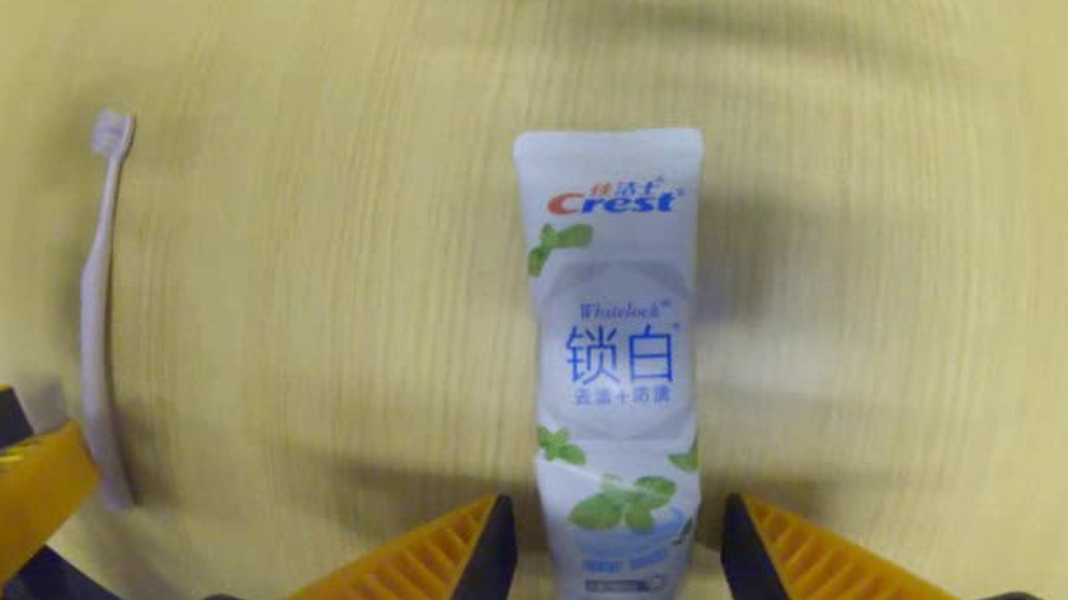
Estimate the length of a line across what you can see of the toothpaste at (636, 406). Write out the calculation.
Real size ≈ 3.3 cm
Endpoints: (534, 406), (694, 406)
Apparent size = 694 - 534 = 160 px
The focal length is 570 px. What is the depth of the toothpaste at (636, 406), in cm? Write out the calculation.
Depth = focal length * real size / apparent size = 570 * 3.3 / 160 = 11.8 cm
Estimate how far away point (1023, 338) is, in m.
0.133
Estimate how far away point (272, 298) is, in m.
0.142
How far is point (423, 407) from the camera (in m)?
0.140
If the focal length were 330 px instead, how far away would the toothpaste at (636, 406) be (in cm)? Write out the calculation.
Depth = focal length * real size / apparent size = 330 * 3.3 / 160 = 6.8 cm
